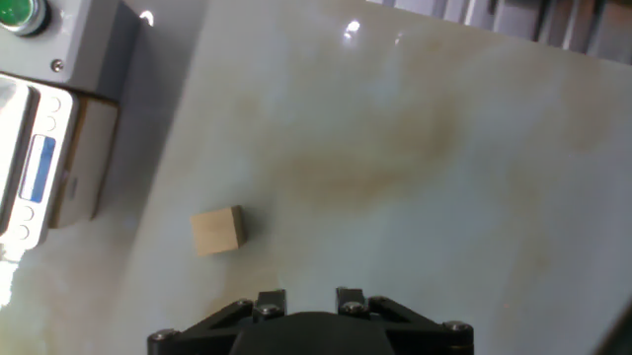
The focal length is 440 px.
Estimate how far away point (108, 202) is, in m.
0.336
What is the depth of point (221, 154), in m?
0.337
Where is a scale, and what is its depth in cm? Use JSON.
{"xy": [43, 162], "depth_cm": 27.6}
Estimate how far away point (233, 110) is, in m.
0.337
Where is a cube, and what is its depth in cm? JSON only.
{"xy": [217, 232], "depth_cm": 31.7}
